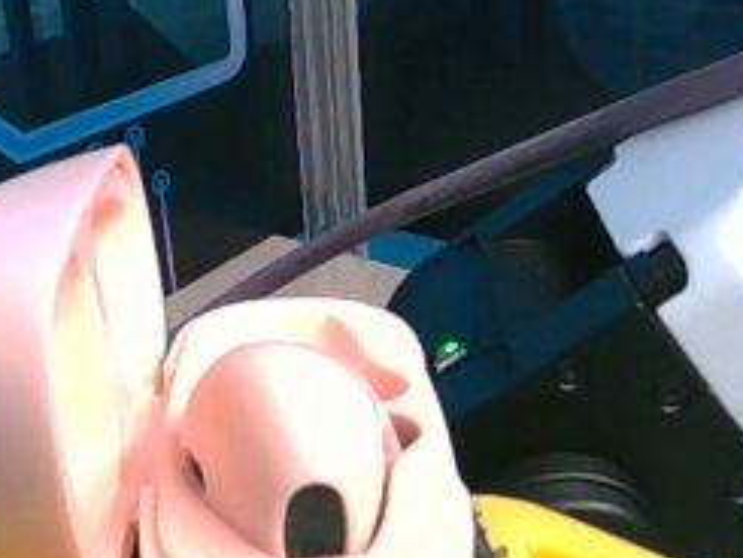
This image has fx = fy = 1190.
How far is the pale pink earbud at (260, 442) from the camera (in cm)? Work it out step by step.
True span: about 1.3 cm
Edges: (180, 423), (386, 474)
Span in the image = sqrt((386 - 180)^2 + (474 - 423)^2) = 212 px
Depth = focal length * true span / span in the image = 1190 * 1.3 / 212 = 7.3 cm
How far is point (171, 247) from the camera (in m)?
0.858
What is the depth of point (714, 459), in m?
0.196
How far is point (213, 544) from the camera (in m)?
0.067
